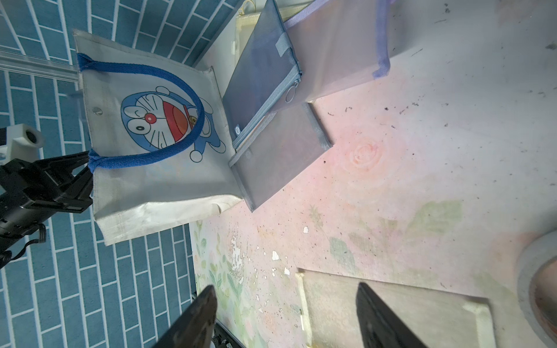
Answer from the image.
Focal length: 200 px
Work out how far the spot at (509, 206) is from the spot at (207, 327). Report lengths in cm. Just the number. 22.8
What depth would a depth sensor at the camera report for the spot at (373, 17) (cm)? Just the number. 20.1
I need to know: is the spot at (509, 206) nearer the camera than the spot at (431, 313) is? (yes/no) yes
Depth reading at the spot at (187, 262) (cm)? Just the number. 74.2
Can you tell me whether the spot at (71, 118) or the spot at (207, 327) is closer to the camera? spot at (207, 327)
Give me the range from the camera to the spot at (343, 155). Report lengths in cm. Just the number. 25.3
